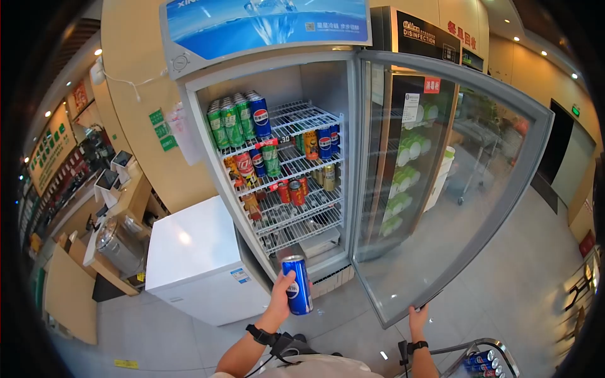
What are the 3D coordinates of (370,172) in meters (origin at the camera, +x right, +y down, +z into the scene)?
(0.253, -0.120, 0.812)

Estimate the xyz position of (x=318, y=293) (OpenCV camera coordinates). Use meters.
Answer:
(0.039, 0.696, 1.331)

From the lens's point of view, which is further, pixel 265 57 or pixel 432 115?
pixel 432 115

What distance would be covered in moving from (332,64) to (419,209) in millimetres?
1145

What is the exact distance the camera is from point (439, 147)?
917mm

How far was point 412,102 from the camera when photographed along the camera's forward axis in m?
0.59

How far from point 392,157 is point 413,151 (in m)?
0.15

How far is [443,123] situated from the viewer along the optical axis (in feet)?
2.75

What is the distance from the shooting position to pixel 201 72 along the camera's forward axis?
1.135 feet

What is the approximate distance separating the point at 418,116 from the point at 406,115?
1.076 feet

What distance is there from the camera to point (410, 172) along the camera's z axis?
1.10 metres

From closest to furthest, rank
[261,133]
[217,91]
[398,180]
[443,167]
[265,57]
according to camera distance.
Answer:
1. [265,57]
2. [261,133]
3. [217,91]
4. [398,180]
5. [443,167]

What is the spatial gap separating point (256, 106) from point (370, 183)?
573mm

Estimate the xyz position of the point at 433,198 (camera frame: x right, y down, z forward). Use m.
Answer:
(1.239, -0.019, 1.717)

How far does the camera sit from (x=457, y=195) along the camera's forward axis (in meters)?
1.82

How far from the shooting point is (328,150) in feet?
2.67

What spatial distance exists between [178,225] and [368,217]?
1128 mm

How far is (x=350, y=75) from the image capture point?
1.819 ft

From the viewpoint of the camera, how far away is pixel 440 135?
2.866ft

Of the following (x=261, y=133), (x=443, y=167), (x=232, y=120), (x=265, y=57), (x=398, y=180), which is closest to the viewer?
(x=265, y=57)

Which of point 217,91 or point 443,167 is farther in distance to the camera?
point 443,167

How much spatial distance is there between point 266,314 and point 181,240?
884mm

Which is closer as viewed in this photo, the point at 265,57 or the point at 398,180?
the point at 265,57
